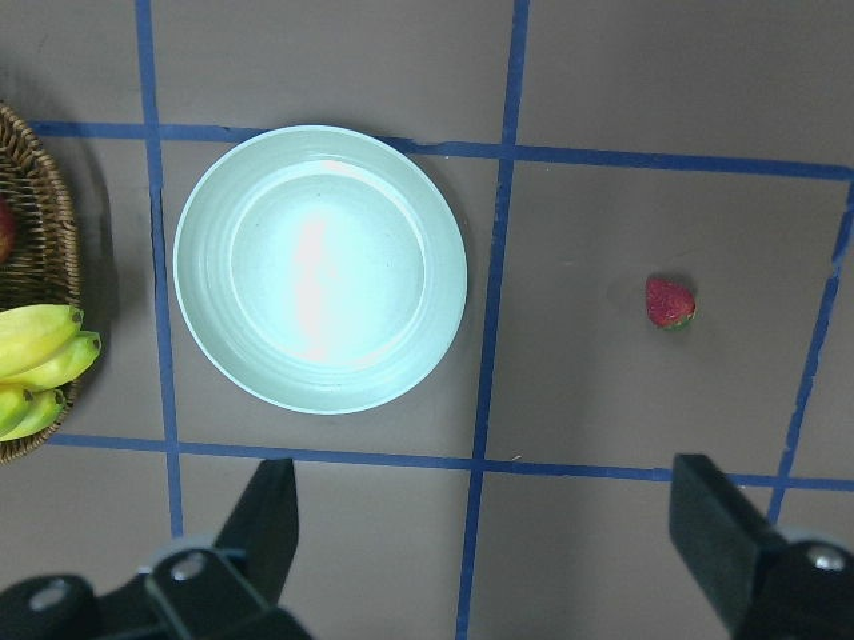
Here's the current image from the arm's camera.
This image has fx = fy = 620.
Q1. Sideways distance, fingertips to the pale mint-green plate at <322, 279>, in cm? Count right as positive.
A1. -10

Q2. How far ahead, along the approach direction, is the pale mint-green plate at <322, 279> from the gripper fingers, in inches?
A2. 11

